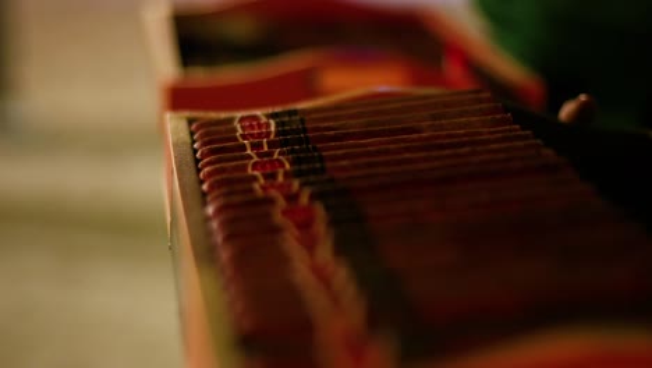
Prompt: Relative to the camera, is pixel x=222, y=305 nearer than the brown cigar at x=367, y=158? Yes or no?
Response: yes

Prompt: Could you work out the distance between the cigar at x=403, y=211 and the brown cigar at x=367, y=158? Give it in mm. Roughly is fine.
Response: Estimated: 39 mm.

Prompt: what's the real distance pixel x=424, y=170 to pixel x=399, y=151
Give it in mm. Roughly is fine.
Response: They're about 17 mm apart.

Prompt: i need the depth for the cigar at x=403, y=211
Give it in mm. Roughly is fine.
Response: About 416 mm.

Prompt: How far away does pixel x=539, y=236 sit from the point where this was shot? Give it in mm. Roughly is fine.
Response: Roughly 406 mm.

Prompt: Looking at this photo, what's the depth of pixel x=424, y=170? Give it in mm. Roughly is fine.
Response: About 438 mm from the camera.

